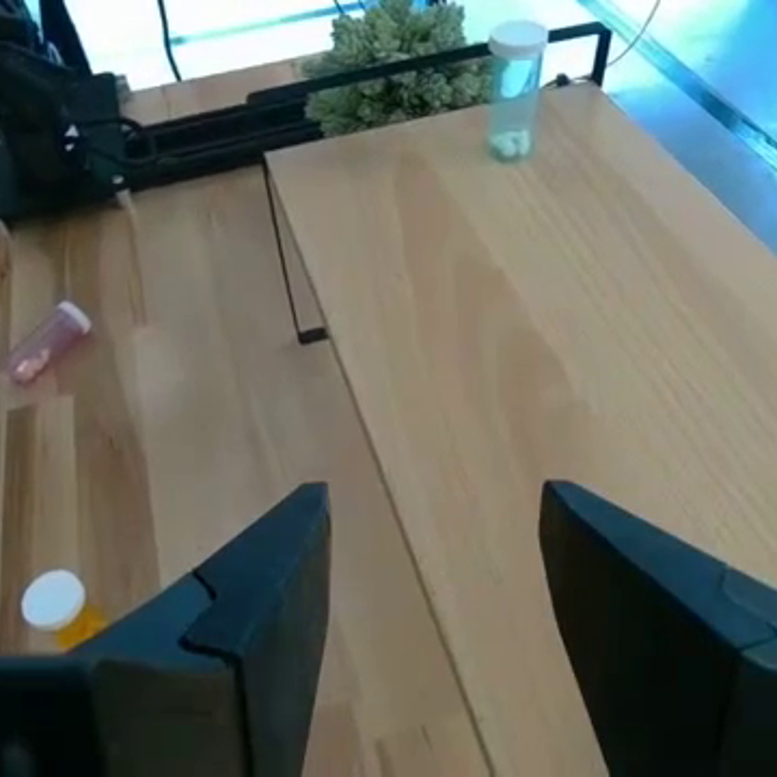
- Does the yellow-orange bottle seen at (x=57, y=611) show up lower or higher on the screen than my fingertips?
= lower
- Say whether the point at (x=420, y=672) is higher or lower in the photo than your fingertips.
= lower
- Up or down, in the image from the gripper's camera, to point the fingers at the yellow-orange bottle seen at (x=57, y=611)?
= down
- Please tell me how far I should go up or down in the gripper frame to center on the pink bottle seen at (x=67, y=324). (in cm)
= down by 7.3
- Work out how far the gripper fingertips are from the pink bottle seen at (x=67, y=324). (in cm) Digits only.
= 44.6
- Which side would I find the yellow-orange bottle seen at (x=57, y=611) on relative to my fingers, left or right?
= left
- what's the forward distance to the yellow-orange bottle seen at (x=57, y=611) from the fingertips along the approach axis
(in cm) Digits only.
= 15.9
